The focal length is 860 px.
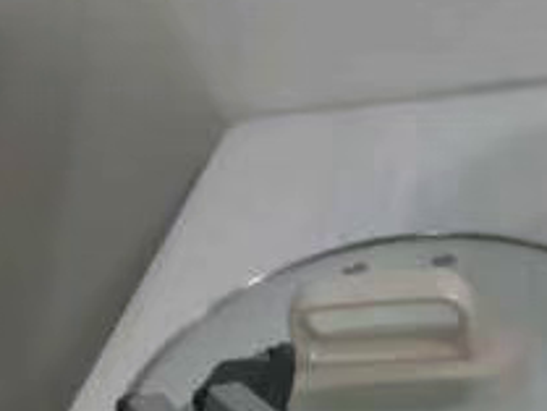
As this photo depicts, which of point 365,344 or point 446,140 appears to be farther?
point 446,140

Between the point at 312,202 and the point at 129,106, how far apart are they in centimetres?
24.5

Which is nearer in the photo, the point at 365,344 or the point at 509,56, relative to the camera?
the point at 365,344

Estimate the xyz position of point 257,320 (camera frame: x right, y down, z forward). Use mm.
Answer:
(-7, 65, 501)

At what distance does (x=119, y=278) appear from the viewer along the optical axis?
87.6 centimetres

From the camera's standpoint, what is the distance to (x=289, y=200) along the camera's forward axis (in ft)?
2.043

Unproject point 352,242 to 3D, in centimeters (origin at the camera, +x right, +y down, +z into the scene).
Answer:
(5.2, 2.3, 55.7)

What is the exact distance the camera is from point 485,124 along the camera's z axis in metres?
0.663

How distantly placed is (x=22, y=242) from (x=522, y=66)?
49.9cm

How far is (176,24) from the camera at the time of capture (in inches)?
29.18

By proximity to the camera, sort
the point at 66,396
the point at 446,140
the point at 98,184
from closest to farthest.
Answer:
the point at 446,140 < the point at 98,184 < the point at 66,396

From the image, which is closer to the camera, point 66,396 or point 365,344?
point 365,344

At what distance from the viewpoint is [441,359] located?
0.393m

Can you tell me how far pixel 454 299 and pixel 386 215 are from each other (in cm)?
20.0

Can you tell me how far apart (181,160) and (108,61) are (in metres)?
0.108

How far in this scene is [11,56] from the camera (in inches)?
30.71

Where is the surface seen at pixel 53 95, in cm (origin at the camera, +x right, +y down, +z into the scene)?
(-18.8, -9.8, 79.3)

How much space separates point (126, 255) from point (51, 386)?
0.191 metres

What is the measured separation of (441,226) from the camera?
0.549 meters

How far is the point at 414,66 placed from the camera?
0.723 m

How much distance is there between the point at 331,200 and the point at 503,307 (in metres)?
0.188

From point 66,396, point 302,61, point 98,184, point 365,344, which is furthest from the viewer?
point 66,396

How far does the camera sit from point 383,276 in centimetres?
39.7
